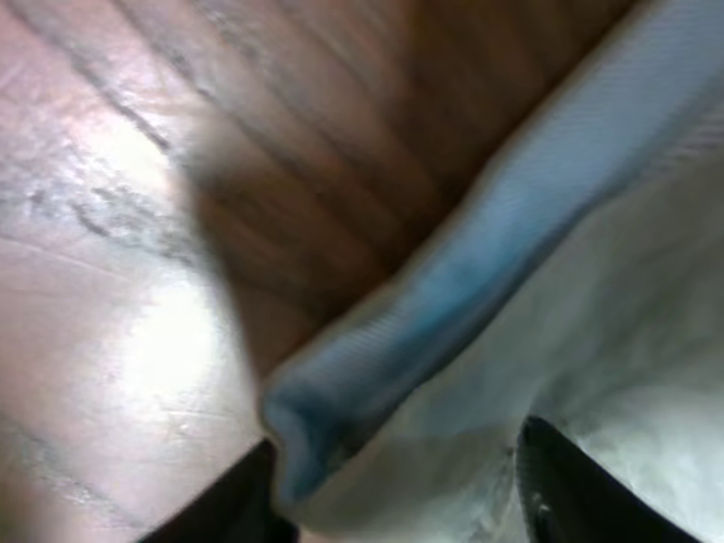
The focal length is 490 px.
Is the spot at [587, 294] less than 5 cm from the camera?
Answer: no
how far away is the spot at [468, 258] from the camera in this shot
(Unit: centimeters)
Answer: 7.6 cm
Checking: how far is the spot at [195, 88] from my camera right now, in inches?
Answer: 2.6 in
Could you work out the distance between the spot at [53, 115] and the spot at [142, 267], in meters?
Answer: 0.023 m
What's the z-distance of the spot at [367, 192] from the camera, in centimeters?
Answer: 7.5 cm
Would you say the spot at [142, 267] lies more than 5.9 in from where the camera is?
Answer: no
